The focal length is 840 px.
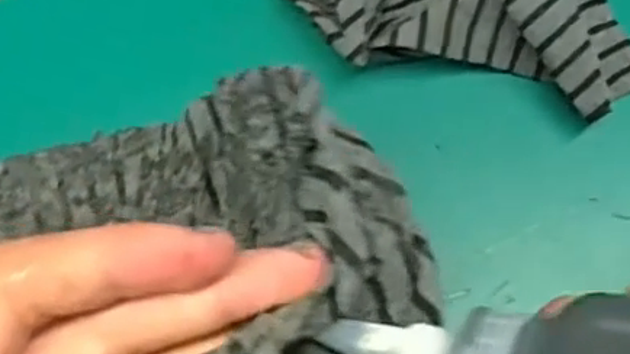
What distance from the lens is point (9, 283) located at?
0.534ft

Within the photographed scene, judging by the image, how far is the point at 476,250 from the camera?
14.03 inches

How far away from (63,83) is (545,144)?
0.691ft

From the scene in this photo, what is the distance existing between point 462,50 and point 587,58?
50 mm

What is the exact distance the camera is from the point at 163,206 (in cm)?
32.5

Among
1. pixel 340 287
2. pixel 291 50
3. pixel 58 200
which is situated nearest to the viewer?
pixel 340 287

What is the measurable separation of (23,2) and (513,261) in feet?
0.79

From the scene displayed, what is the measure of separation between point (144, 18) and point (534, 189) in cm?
18.7

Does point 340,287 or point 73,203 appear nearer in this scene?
point 340,287

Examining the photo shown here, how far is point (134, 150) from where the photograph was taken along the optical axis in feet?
1.10

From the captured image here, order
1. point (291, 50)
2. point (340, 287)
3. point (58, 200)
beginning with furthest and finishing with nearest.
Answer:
point (291, 50)
point (58, 200)
point (340, 287)

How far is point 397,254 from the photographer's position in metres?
0.21

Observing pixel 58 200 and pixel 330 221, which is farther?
pixel 58 200

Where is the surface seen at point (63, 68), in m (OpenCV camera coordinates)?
(-0.110, -0.048, 0.378)

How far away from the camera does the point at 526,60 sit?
353 millimetres

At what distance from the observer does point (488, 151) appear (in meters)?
0.35

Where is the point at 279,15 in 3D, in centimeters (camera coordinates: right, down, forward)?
(-1.5, -7.1, 37.1)

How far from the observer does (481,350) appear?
17.0cm

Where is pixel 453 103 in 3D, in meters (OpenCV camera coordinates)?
(0.060, -0.031, 0.356)

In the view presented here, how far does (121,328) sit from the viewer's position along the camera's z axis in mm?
180

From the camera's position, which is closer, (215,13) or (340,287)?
(340,287)

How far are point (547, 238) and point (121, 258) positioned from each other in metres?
0.22

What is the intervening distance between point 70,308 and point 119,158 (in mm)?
173
